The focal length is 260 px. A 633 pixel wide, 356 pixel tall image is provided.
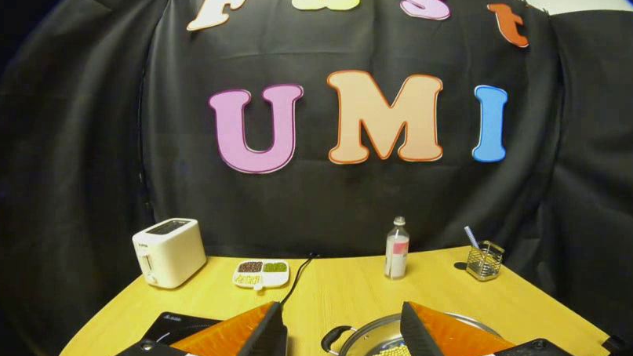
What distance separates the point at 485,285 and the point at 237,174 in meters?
0.795

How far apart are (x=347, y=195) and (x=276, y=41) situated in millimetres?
598

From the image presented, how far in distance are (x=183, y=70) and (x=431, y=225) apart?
1.039 meters

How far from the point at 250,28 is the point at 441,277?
1.038 m

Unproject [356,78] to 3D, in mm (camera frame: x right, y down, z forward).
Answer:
(108, -329, 670)

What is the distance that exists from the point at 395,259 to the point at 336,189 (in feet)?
0.940

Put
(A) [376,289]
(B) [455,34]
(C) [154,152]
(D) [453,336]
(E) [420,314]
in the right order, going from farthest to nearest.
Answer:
1. (C) [154,152]
2. (B) [455,34]
3. (A) [376,289]
4. (E) [420,314]
5. (D) [453,336]

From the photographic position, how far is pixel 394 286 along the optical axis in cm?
54.1

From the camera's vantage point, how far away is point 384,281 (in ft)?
1.872

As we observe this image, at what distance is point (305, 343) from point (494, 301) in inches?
17.10

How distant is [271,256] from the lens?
785 mm

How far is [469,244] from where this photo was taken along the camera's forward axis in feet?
2.459

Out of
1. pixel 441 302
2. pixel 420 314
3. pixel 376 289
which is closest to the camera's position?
pixel 420 314

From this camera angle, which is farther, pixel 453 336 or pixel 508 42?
pixel 508 42

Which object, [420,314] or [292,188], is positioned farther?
[292,188]

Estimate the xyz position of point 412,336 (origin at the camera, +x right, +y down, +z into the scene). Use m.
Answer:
(0.052, 0.101, 0.106)

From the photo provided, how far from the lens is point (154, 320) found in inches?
15.08

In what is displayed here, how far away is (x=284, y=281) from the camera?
1.907 feet

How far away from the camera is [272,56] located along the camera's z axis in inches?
27.08

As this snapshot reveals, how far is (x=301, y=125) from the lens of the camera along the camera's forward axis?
2.315 feet

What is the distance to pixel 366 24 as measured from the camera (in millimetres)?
644

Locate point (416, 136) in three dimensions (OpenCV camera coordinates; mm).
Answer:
(283, -142, 674)

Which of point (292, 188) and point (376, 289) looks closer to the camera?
point (376, 289)
